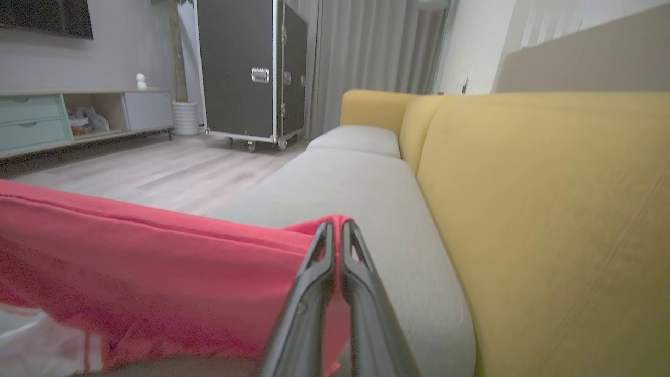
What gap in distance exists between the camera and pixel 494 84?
1272 mm

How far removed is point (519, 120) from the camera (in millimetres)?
458

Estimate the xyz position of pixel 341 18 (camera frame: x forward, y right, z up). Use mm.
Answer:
(2876, 68, 2160)

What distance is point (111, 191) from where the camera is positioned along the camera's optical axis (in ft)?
4.684

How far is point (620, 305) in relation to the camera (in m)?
0.243

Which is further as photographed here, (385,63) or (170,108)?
(385,63)

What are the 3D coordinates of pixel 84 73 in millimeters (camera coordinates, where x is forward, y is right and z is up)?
(2005, -2059, 1119)

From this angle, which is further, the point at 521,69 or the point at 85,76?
the point at 85,76

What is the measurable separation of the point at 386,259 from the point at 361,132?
5.406 feet

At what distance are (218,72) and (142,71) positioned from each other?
38.54 inches

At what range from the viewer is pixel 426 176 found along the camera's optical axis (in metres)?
1.063

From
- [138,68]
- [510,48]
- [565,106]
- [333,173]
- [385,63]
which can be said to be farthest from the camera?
[385,63]

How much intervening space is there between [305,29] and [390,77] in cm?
108.0

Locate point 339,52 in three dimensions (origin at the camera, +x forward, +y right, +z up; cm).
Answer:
(300.4, 5.2, 184.7)

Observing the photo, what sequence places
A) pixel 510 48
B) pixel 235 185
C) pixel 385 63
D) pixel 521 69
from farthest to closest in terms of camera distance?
1. pixel 385 63
2. pixel 235 185
3. pixel 510 48
4. pixel 521 69

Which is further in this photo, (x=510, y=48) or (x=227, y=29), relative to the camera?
(x=227, y=29)

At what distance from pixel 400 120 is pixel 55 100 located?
253.5 cm

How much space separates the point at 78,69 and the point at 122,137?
733 mm

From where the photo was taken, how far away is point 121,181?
158.0 cm

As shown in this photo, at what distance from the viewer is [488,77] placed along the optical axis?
135.6 cm

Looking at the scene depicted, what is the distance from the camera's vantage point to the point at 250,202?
63.1 cm

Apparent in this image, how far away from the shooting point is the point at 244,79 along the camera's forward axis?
7.249 ft

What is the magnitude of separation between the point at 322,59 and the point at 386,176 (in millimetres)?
2739
